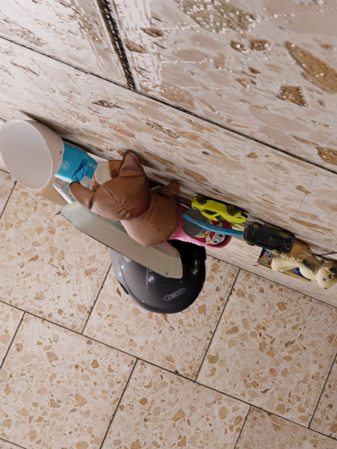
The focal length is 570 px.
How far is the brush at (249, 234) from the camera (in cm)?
108.7
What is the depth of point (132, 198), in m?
0.861
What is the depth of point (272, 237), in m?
0.989
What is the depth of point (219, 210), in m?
0.972
